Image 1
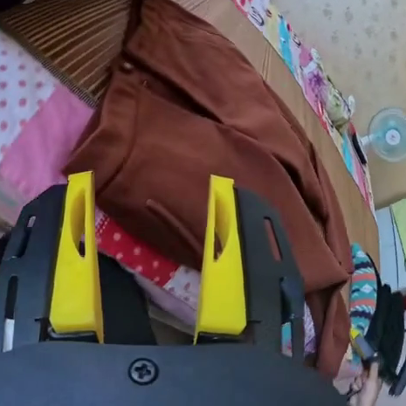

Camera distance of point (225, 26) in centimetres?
63.3

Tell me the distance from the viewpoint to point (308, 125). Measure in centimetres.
93.5

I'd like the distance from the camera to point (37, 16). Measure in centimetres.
21.7

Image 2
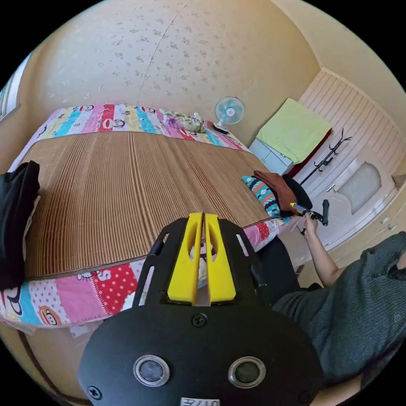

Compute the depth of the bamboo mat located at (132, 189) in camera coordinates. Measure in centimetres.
51.8

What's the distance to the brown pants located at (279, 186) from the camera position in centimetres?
90.6

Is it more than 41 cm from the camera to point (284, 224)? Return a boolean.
True

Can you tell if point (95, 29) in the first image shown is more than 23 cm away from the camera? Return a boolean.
True

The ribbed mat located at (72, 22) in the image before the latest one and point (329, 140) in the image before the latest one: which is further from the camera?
point (329, 140) in the image before the latest one

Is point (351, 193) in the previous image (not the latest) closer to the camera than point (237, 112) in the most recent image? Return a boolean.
True

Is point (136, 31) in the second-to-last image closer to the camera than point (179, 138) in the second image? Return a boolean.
True

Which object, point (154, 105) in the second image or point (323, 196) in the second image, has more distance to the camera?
point (323, 196) in the second image

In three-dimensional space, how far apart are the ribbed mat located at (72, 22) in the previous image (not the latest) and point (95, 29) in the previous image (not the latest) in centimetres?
3.7

